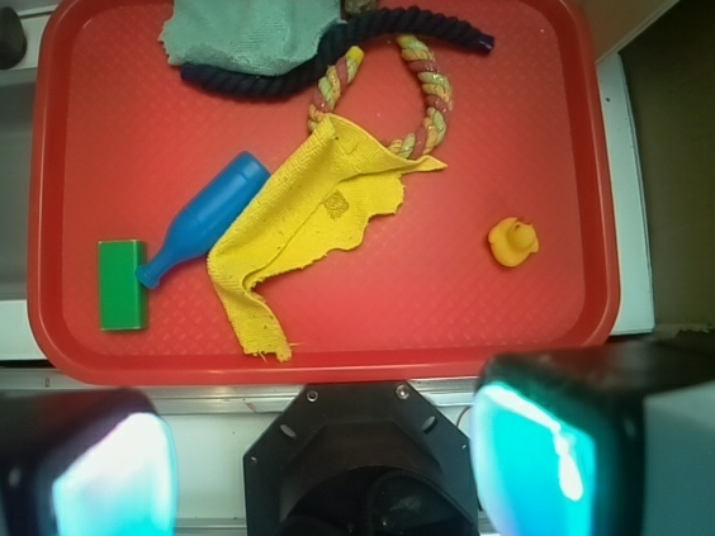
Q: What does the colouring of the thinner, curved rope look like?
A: Twisted strands in several colours
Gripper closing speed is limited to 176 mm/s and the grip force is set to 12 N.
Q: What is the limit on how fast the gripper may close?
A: 176 mm/s
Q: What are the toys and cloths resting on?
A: They are lying on a red tray with a raised, rounded rim.
Q: Is the teal cloth located at (247, 23) less than 690 mm from the camera?
A: yes
Q: What's the z-distance of the green block located at (122, 284) from the camera? In mm, please.
A: The depth is 261 mm.
Q: does the camera sit more than 200 mm from the yellow cloth located at (303, 218)
A: yes
Q: is the tray located at (322, 338) closer than 450 mm to the camera
A: yes
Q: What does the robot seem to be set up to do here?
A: Pick up or sort small objects
